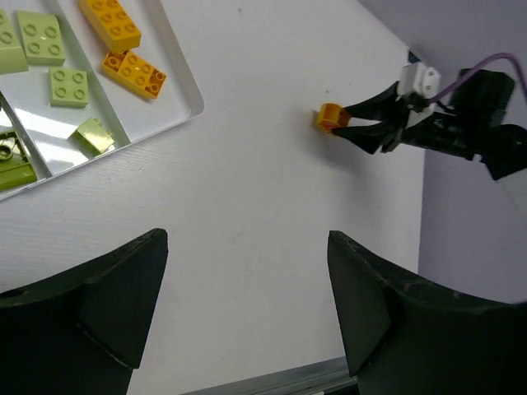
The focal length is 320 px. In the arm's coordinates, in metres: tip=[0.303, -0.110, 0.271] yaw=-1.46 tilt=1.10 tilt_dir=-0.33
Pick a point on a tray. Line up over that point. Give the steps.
Tray: at (44, 127)
Going straight down, the gripper lands at: (99, 225)
Offset right in the picture ≈ -0.055 m
Offset up in the picture ≈ 0.097 m
Picture right, in the arm's axes = (cos(yaw), sin(yaw)) = (cos(-1.46), sin(-1.46)) = (0.111, -0.994)
Picture up, in the arm's axes = (-sin(yaw), cos(yaw)) = (0.994, 0.111)
Move = offset right · picture right + offset up · picture up = -0.055 · (0.111, -0.994) + 0.097 · (0.994, 0.111) = (0.090, 0.065) m
Goal = tip + move = (0.303, -0.110) + (0.090, 0.065) = (0.393, -0.045) m
Length of the move = √(0.090² + 0.065²) = 0.111 m
Already lined up (within 0.02 m)? 0.111 ≥ 0.02, so no
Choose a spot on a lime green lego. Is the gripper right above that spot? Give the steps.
Lime green lego: at (39, 28)
Going straight down, the gripper lands at: (99, 225)
Offset right in the picture ≈ -0.064 m
Offset up in the picture ≈ 0.183 m
Picture right, in the arm's axes = (cos(yaw), sin(yaw)) = (cos(-1.46), sin(-1.46)) = (0.111, -0.994)
Picture up, in the arm's axes = (-sin(yaw), cos(yaw)) = (0.994, 0.111)
Move = offset right · picture right + offset up · picture up = -0.064 · (0.111, -0.994) + 0.183 · (0.994, 0.111) = (0.175, 0.084) m
Goal = tip + move = (0.303, -0.110) + (0.175, 0.084) = (0.478, -0.026) m
Length of the move = √(0.175² + 0.084²) = 0.194 m
Lined up (within 0.02 m)? 0.194 ≥ 0.02, so no
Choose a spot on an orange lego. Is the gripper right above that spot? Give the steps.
Orange lego: at (125, 67)
Going straight down, the gripper lands at: (99, 225)
Offset right in the picture ≈ 0.013 m
Offset up in the picture ≈ 0.168 m
Picture right, in the arm's axes = (cos(yaw), sin(yaw)) = (cos(-1.46), sin(-1.46)) = (0.111, -0.994)
Picture up, in the arm's axes = (-sin(yaw), cos(yaw)) = (0.994, 0.111)
Move = offset right · picture right + offset up · picture up = 0.013 · (0.111, -0.994) + 0.168 · (0.994, 0.111) = (0.168, 0.006) m
Goal = tip + move = (0.303, -0.110) + (0.168, 0.006) = (0.471, -0.104) m
Length of the move = √(0.168² + 0.006²) = 0.168 m
Lined up (within 0.02 m)? 0.168 ≥ 0.02, so no
